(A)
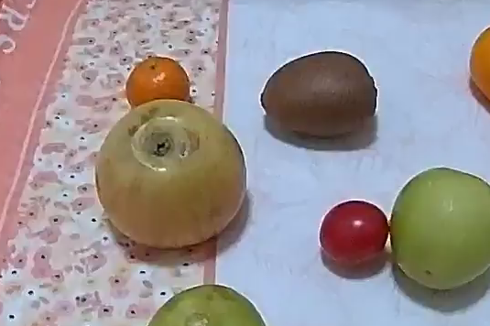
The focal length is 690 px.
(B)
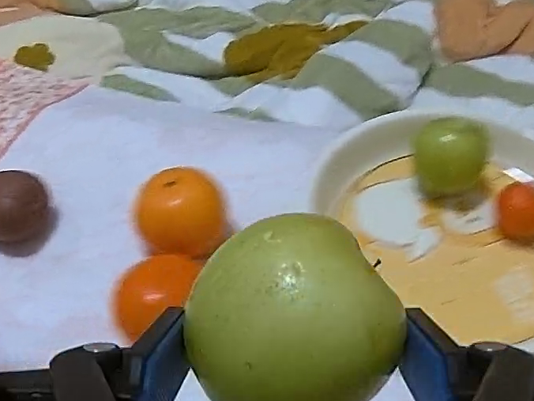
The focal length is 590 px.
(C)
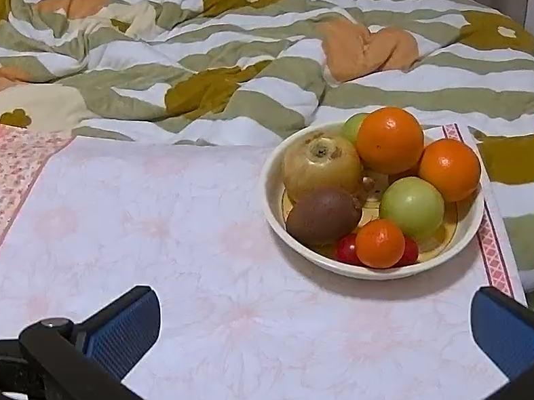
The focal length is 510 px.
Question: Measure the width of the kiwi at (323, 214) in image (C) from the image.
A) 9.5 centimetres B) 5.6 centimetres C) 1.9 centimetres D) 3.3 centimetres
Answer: B

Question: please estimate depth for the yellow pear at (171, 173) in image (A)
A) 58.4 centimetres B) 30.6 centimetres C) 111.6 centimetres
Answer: B

